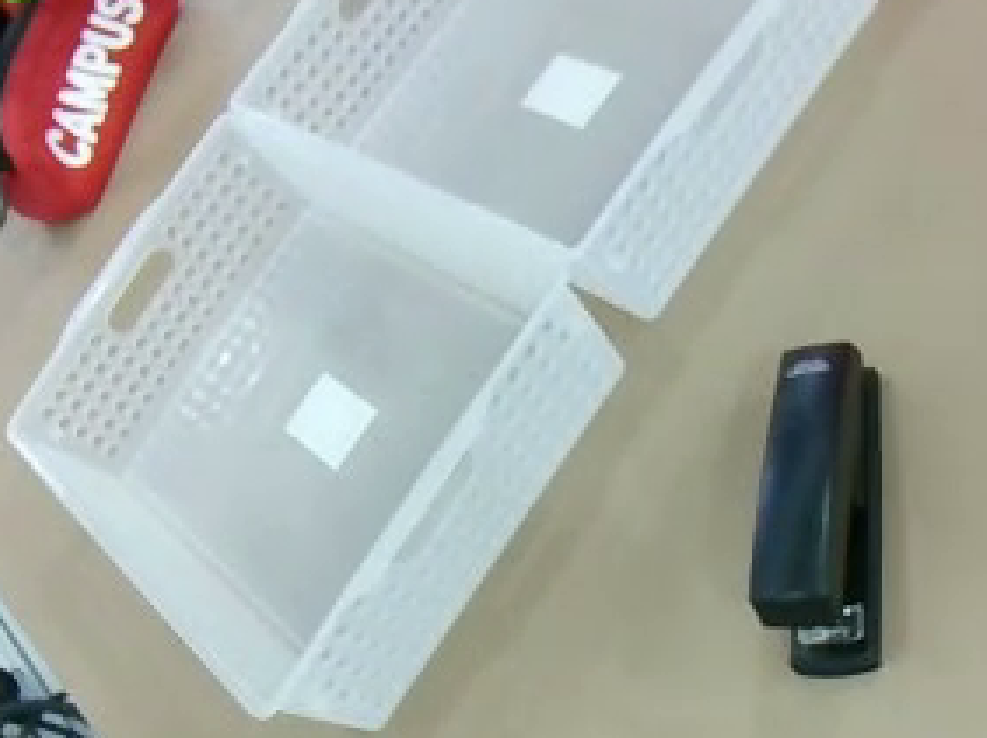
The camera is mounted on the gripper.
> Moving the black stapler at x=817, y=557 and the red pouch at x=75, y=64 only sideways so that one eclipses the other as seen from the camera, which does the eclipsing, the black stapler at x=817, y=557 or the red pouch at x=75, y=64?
The black stapler
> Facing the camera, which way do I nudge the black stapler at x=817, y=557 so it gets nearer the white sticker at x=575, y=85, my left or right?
Right
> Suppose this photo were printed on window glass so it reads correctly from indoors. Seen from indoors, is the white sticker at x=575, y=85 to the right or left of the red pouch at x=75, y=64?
Right
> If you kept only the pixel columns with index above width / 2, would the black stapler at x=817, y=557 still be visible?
Yes
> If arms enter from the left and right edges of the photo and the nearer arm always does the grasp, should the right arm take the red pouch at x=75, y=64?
No
